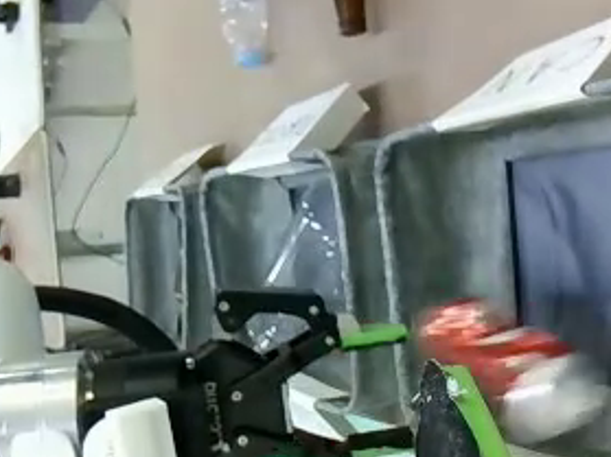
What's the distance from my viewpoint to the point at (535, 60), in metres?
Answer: Approximately 0.50 metres
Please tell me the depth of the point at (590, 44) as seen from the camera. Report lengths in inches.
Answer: Approximately 17 inches
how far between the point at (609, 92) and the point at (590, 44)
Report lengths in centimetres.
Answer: Approximately 6 centimetres
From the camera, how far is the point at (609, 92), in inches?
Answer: Approximately 15 inches
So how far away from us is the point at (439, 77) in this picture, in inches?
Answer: Approximately 26 inches
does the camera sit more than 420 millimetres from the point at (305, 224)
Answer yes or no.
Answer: Yes
